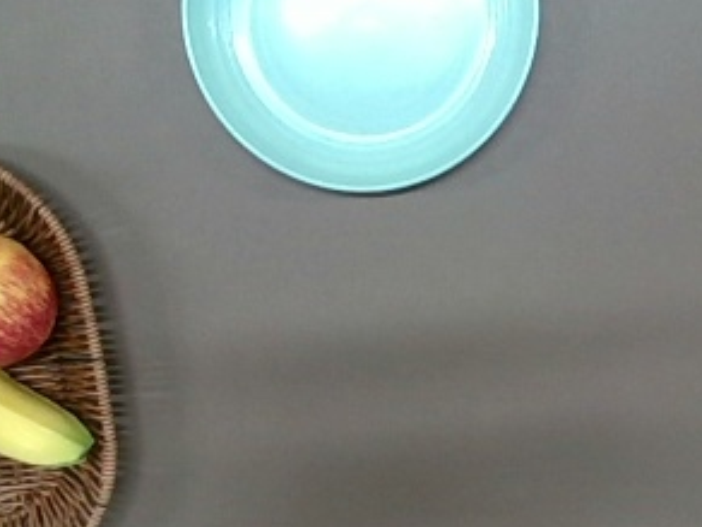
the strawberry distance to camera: Not in view.
brown wicker basket visible: Yes.
